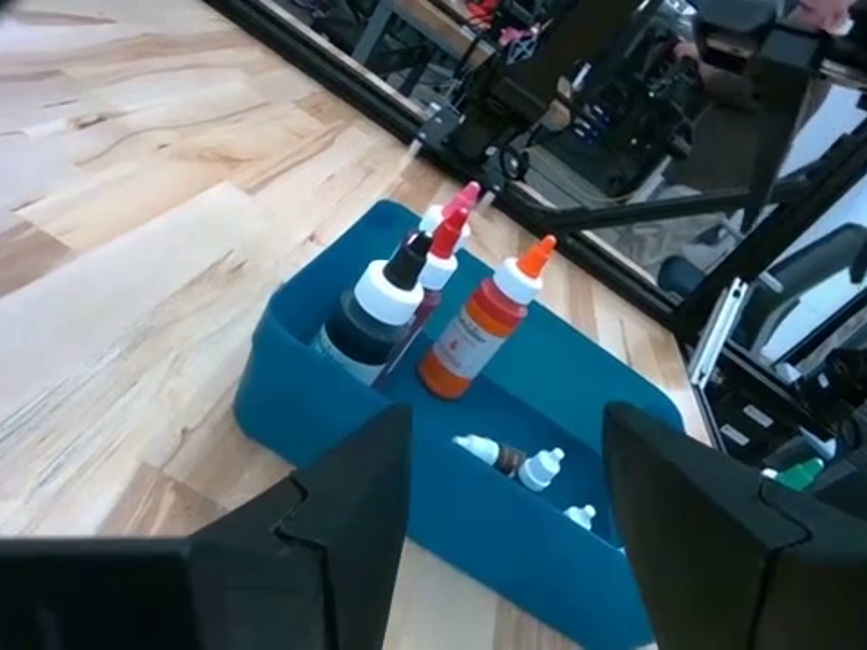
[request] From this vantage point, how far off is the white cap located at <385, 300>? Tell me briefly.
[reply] Close to 0.246m.
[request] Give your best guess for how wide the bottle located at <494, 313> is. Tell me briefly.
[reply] About 0.030m.
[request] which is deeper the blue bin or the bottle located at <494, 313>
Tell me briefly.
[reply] The bottle is the more distant one.
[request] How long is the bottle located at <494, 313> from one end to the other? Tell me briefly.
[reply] It's 0.123m long.
